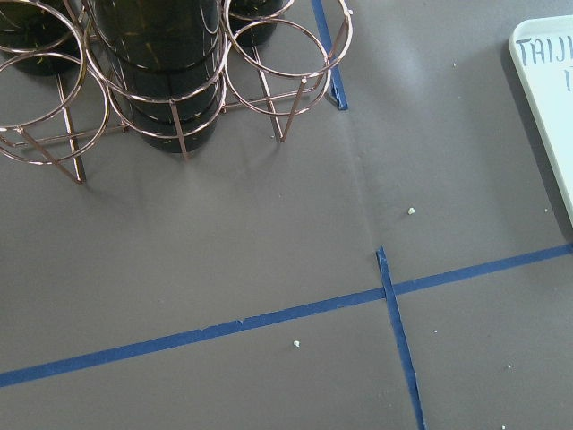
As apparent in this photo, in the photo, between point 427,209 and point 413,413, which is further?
point 427,209

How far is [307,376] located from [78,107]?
0.299 m

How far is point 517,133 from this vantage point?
1.416ft

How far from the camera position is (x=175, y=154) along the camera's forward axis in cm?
36.3

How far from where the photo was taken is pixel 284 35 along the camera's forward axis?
40.6cm

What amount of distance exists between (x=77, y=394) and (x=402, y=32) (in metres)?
0.444

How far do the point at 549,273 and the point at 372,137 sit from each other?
0.715 ft

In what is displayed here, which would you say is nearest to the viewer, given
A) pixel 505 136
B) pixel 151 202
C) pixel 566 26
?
pixel 151 202

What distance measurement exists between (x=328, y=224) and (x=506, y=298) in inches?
7.25

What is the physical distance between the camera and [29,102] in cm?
34.9

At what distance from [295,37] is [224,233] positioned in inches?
8.10

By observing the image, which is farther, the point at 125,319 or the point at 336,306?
the point at 336,306

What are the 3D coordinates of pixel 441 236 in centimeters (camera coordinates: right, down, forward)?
(14.6, 1.8, 39.3)

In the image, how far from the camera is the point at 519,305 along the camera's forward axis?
39.3cm

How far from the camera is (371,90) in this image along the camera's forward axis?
1.349ft

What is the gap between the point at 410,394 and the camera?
35.8cm

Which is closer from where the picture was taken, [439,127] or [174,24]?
[174,24]

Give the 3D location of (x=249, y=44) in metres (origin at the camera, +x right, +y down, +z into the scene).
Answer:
(-0.035, -0.162, 0.391)

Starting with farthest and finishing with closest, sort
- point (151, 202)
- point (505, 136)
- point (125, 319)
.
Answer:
point (505, 136)
point (151, 202)
point (125, 319)

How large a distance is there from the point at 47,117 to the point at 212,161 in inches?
5.88

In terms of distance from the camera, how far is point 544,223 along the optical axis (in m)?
0.416

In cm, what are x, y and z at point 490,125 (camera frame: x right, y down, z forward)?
(20.9, -9.4, 42.7)

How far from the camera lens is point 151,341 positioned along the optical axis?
12.99 inches
